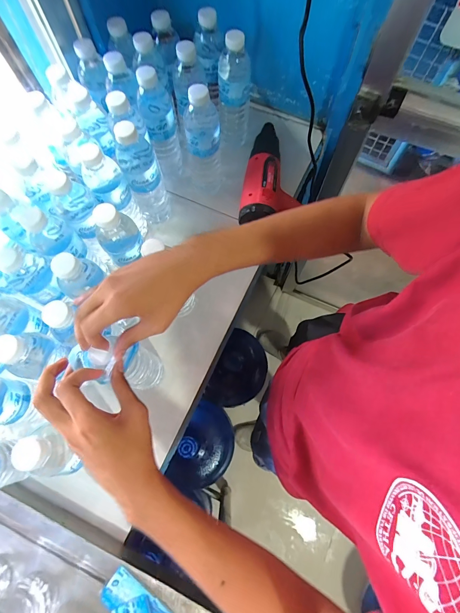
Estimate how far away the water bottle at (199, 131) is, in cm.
57.0
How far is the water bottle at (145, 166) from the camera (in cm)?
55.1
